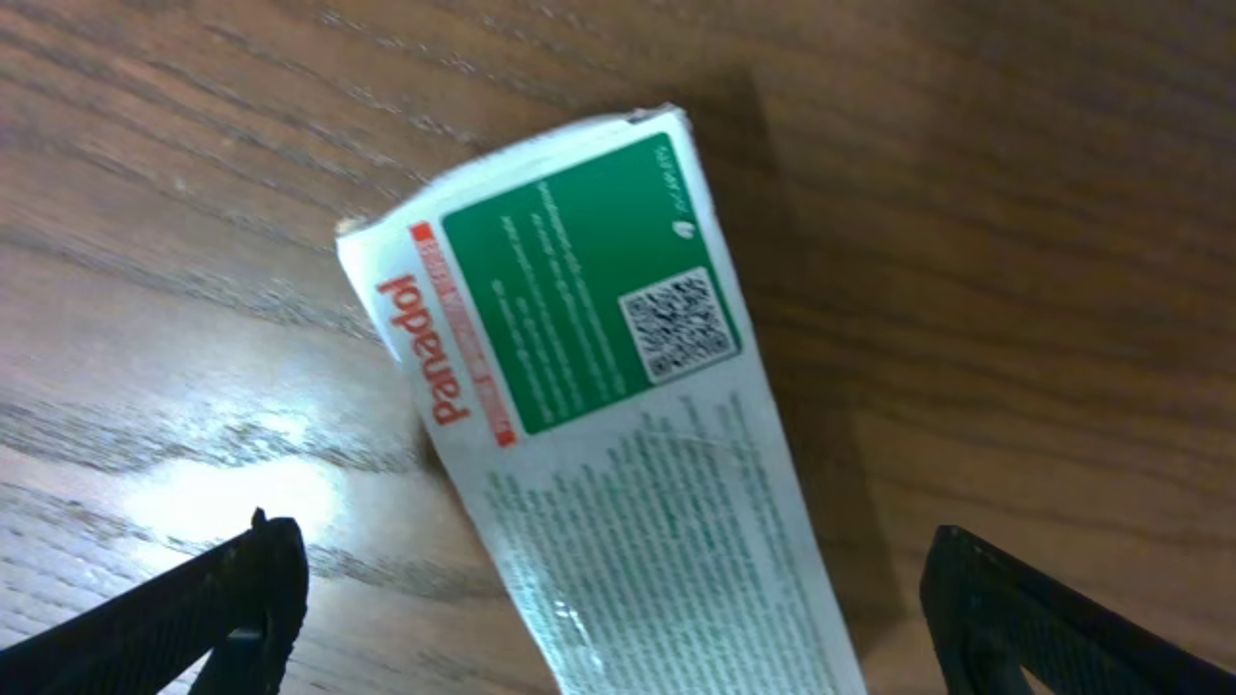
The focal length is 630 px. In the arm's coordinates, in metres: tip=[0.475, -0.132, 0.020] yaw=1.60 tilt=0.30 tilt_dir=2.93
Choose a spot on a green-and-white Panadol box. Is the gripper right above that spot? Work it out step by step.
Green-and-white Panadol box: at (543, 277)
Going straight down, the gripper lands at: (609, 559)
Error right in the image ≈ -0.010 m
Error up in the image ≈ 0.044 m
Image right, in the arm's axes = (cos(yaw), sin(yaw)) = (cos(1.60), sin(1.60)) = (-0.029, 1.000)
Image up, in the arm's axes = (-sin(yaw), cos(yaw)) = (-1.000, -0.029)
Move = error right · image right + error up · image up = -0.010 · (-0.029, 1.000) + 0.044 · (-1.000, -0.029) = (-0.044, -0.011) m
New position = tip + move = (0.475, -0.132) + (-0.044, -0.011) = (0.431, -0.143) m
Distance to move = √((-0.044)² + (-0.011)²) = 0.045 m
Lined up (within 0.02 m)? 0.045 ≥ 0.02, so no
